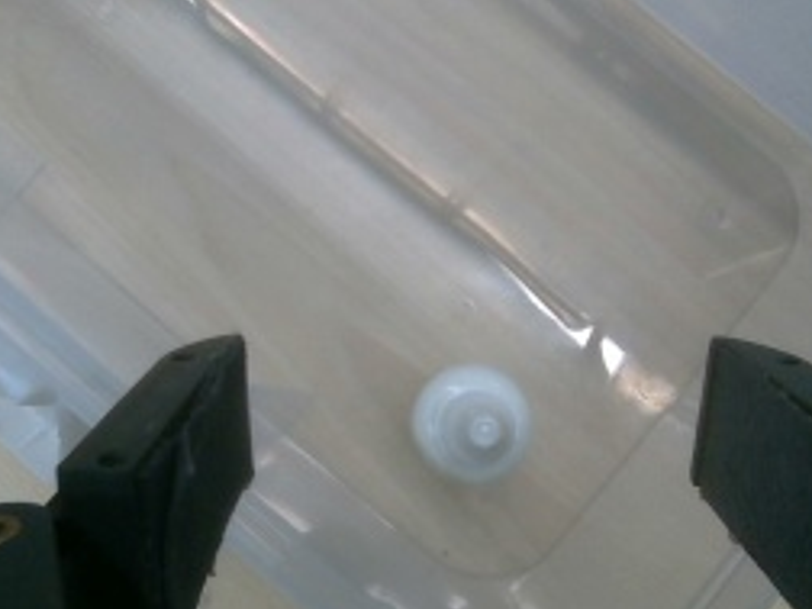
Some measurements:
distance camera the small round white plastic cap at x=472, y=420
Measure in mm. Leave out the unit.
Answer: 231
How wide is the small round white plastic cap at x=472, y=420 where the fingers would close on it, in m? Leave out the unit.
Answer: 0.038
